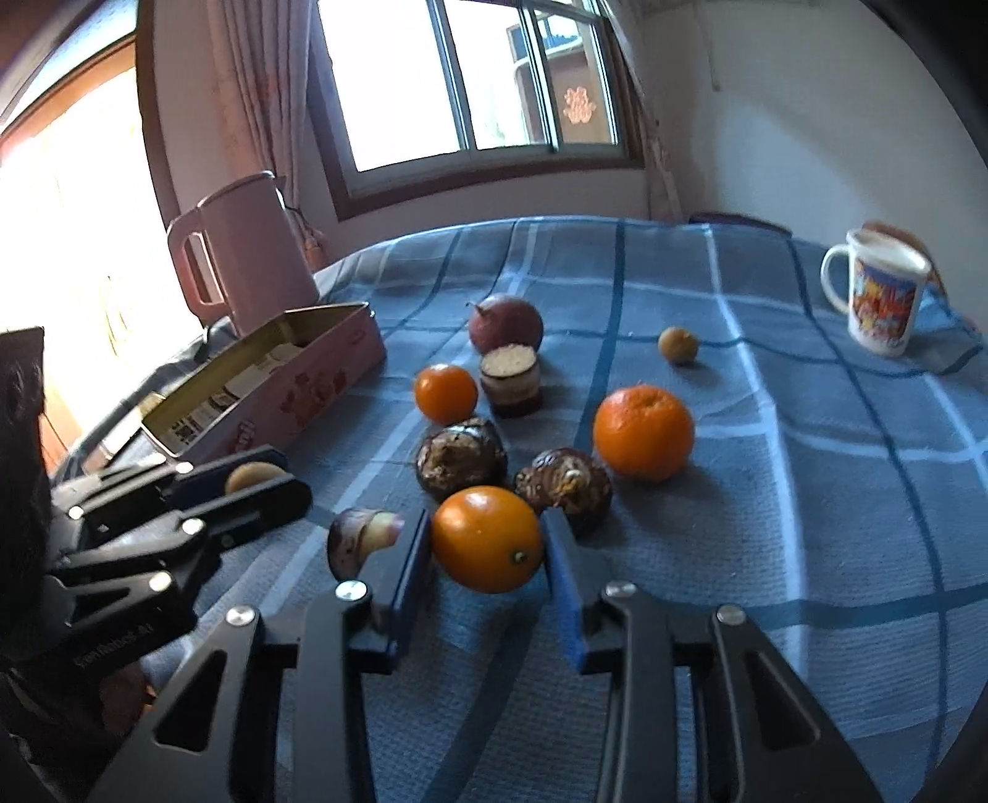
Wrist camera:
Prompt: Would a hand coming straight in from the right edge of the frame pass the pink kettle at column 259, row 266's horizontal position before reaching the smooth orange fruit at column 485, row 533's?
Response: no

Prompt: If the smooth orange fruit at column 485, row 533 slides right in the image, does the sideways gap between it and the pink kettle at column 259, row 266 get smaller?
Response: no

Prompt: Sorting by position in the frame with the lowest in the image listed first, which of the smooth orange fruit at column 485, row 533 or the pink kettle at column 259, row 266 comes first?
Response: the smooth orange fruit

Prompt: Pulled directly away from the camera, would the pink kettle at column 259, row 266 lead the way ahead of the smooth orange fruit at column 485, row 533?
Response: yes

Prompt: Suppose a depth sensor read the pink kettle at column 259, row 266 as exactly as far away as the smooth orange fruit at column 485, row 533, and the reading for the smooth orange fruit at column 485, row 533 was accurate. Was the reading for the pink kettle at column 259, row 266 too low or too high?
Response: too low

